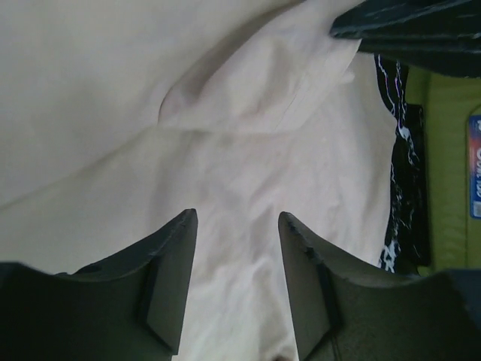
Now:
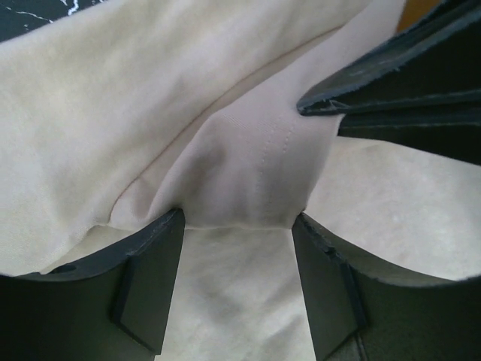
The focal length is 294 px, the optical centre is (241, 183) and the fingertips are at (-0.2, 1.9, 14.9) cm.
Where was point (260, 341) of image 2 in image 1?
[249, 222]
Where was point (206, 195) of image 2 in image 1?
[233, 105]
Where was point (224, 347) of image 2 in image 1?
[231, 225]
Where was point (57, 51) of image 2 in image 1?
out of view
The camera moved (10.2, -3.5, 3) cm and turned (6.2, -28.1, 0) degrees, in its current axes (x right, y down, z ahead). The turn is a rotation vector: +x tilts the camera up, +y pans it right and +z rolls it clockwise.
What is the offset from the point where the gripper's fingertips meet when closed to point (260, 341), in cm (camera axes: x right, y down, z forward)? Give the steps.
Match in image 1: (249, 222)
Lens distortion: small
Without the rotation = (249, 222) rotated by (-6.2, 28.1, 0) degrees = (411, 264)
Disparity in x = 411 - 260 = 151 px
Pixels from centre = 411 - 241 = 170 px
Depth = (focal length × move right - pixels from centre × move ahead) / disparity = (294 × 10.2 - 170 × 3) / 151 = (2998.8 - 510) / 151 = 2488.8 / 151 = 16.5 cm
Right of the camera = (x - centre x) × depth / focal length = (260 - 241) × 16.5 / 294 = 1.1 cm
Down from the camera = (y - centre y) × depth / focal length = (341 - 183) × 16.5 / 294 = 8.9 cm
From the fingertips = (right, down, depth) - fingertips = (1.1, 8.9, 16.5) - (-0.2, 1.9, 14.9) = (1.3, 7.0, 1.6) cm
Would closing now pinch that exact spot? no
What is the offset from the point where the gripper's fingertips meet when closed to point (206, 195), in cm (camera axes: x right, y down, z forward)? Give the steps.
Match in image 1: (233, 105)
Lens distortion: small
Without the rotation = (233, 105) rotated by (-6.2, 28.1, 0) degrees = (386, 132)
Disparity in x = 386 - 206 = 180 px
Pixels from centre = 386 - 241 = 145 px
Depth = (focal length × move right - pixels from centre × move ahead) / disparity = (294 × 10.2 - 145 × 3) / 180 = (2998.8 - 435) / 180 = 2563.8 / 180 = 14.2 cm
Right of the camera = (x - centre x) × depth / focal length = (206 - 241) × 14.2 / 294 = -1.7 cm
Down from the camera = (y - centre y) × depth / focal length = (195 - 183) × 14.2 / 294 = 0.6 cm
From the fingertips = (right, down, depth) - fingertips = (-1.7, 0.6, 14.2) - (-0.2, 1.9, 14.9) = (-1.5, -1.3, -0.7) cm
Would closing now pinch that exact spot? maybe
